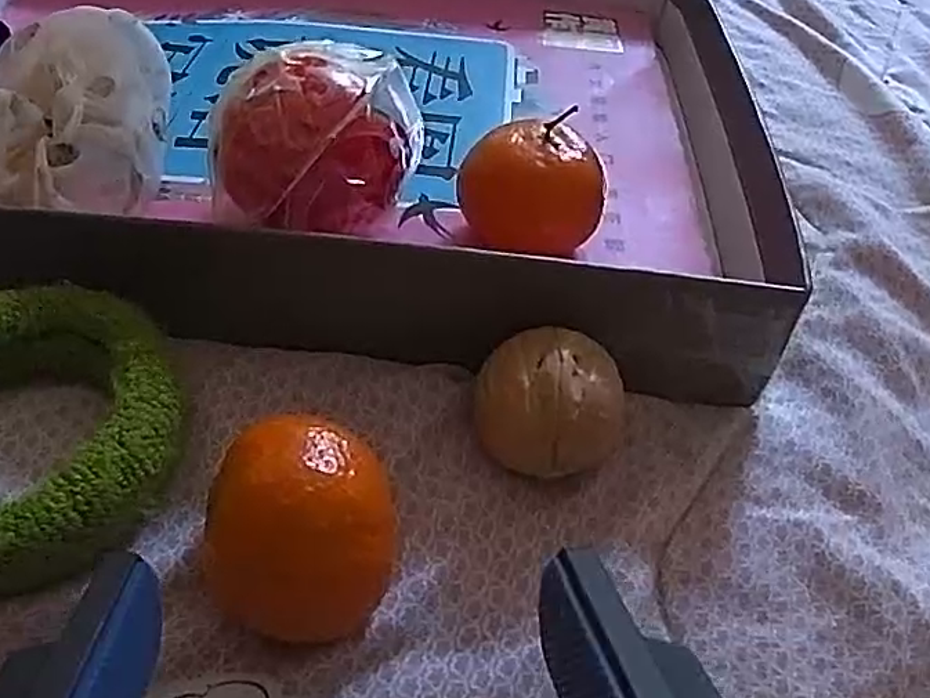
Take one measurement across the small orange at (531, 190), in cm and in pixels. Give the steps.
True size ≈ 3.7 cm
Edge pixels: (461, 205), (604, 175)
Size in pixels = √((604 − 461)² + (205 − 175)²) = 146 px
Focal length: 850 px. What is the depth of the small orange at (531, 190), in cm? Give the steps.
Distance = focal length × true size / size in pixels = 850 × 3.7 / 146 = 21.5 cm
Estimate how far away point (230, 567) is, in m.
0.143
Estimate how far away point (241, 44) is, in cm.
30.8
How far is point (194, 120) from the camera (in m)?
0.268
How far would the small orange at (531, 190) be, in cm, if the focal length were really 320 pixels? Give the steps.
Distance = focal length × true size / size in pixels = 320 × 3.7 / 146 = 8.1 cm
